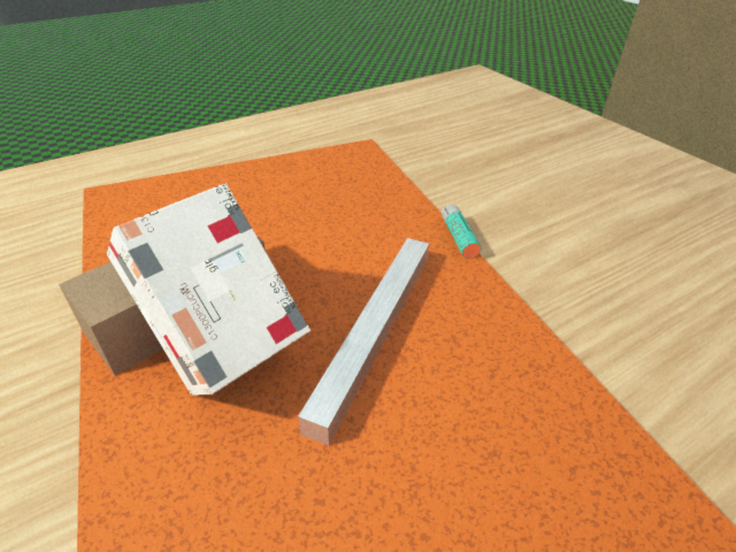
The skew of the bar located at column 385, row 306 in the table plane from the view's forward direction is 22 degrees.
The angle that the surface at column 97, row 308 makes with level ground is 0 degrees.
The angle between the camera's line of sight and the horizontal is 41 degrees.
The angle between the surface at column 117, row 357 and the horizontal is 90 degrees.
